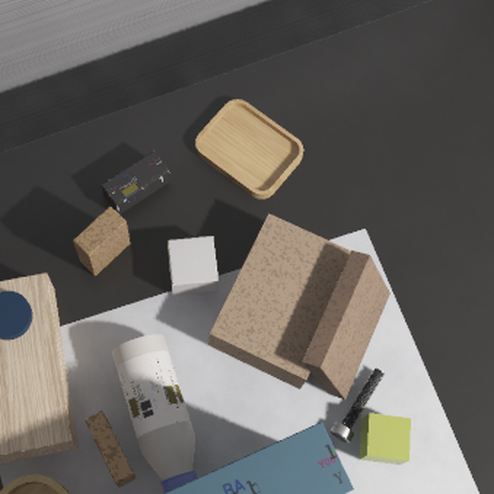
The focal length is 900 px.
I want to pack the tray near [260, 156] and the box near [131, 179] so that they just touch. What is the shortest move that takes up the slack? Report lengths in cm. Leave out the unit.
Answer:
3.8
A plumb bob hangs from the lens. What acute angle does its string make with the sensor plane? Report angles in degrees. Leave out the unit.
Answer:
71
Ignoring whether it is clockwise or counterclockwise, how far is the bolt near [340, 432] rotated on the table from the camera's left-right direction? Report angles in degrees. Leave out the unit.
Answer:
57
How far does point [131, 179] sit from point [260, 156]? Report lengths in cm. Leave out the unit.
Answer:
12.8
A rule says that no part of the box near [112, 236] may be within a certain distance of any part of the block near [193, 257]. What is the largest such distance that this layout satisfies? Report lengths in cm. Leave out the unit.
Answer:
3.6
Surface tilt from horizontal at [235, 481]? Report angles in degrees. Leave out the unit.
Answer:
0
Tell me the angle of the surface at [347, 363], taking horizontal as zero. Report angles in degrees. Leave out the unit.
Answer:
63
